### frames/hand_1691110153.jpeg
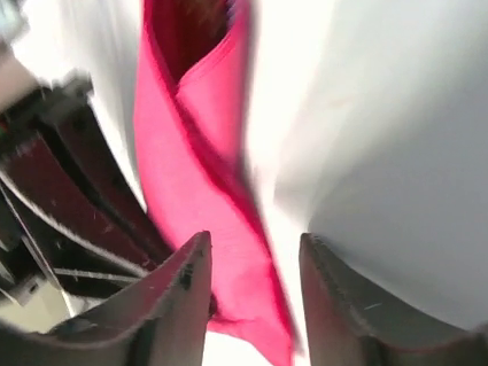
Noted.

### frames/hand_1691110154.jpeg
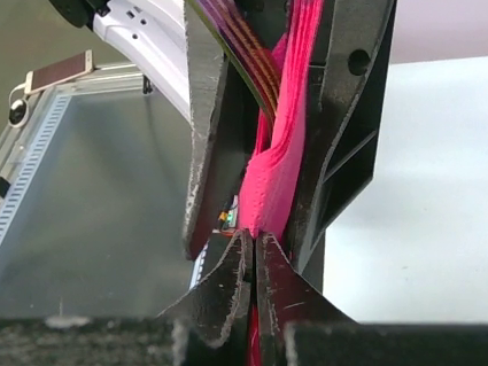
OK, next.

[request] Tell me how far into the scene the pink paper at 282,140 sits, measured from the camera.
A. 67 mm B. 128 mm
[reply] B
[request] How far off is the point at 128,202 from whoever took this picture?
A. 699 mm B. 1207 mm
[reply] A
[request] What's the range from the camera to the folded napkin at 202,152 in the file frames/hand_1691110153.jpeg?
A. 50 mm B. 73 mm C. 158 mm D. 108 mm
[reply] C
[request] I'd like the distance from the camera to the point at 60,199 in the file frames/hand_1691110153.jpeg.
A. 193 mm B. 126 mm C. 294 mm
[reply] A
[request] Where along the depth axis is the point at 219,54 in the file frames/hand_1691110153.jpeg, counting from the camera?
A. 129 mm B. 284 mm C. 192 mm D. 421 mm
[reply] A
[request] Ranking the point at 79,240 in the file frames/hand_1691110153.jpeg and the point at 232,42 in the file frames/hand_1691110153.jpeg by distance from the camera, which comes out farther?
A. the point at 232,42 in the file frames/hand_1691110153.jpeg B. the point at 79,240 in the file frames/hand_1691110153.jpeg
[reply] B
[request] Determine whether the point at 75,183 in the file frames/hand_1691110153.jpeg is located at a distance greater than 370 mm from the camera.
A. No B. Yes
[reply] A
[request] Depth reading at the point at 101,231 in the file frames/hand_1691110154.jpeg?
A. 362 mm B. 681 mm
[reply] B
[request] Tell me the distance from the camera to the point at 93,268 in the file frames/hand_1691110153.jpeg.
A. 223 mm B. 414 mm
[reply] A
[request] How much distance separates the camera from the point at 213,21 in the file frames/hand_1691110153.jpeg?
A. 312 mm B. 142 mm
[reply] B
